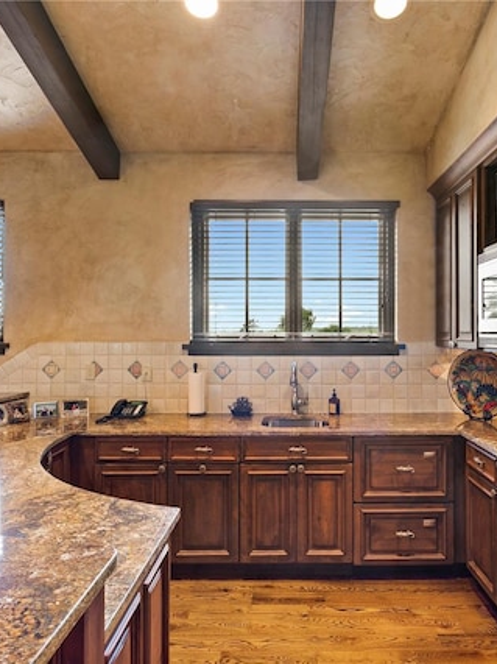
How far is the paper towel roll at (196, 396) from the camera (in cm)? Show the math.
Edge pixels: (197, 371), (196, 415)
True size ≈ 31.6 cm
Size in pixels = √((197 − 196)² + (415 − 371)²) = 44 px
Focal length ≈ 460 px
Distance from the camera = focal length × true size ÷ size in pixels = 460 × 31.6 ÷ 44 = 330.4 cm
